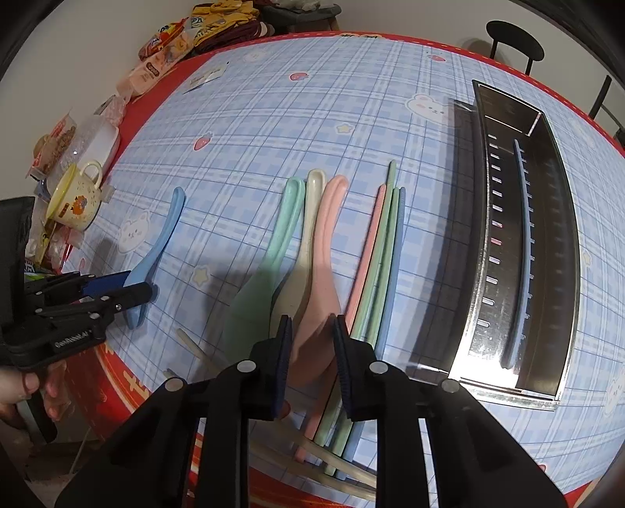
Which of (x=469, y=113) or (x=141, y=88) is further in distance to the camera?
(x=141, y=88)

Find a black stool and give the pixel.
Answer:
(515, 41)

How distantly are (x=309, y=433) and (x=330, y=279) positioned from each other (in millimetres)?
107

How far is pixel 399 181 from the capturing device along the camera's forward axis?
0.583ft

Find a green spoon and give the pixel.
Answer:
(270, 258)

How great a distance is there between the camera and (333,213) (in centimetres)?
17.4

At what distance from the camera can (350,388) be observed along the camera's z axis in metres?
0.070

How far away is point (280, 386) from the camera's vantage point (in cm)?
7.3

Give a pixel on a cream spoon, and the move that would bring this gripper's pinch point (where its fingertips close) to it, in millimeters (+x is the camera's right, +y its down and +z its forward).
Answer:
(311, 219), offset (-1, -66, 46)

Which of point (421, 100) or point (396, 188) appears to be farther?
point (421, 100)

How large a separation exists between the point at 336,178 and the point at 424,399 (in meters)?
0.164

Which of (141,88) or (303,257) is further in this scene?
(141,88)

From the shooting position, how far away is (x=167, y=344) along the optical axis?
0.174 meters

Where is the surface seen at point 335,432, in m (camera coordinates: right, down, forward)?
(0.016, 0.112, 0.127)

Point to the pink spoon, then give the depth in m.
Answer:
(324, 250), 0.165 m

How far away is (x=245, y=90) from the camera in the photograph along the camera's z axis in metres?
0.277

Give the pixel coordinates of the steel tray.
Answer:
(563, 219)

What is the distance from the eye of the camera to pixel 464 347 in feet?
0.316

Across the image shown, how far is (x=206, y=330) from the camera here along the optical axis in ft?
0.561

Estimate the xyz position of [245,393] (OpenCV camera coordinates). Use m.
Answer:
(-0.021, 0.042, 0.066)

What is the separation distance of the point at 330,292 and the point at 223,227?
0.366 feet

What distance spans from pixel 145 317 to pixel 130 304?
46 millimetres
